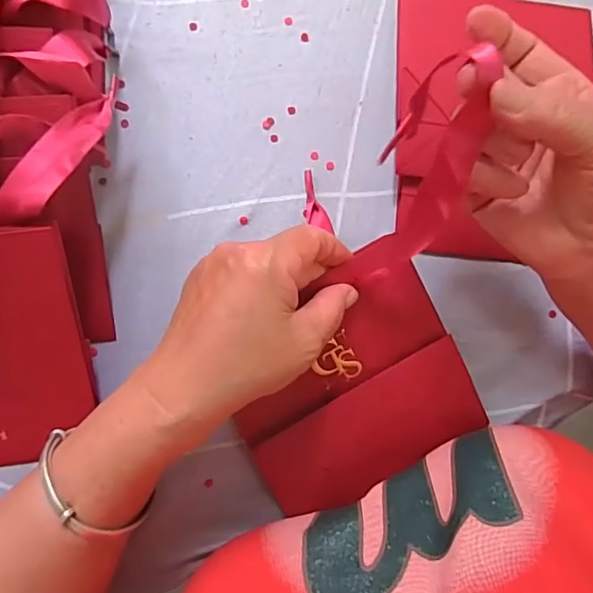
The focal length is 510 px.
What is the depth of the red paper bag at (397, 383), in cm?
29.3
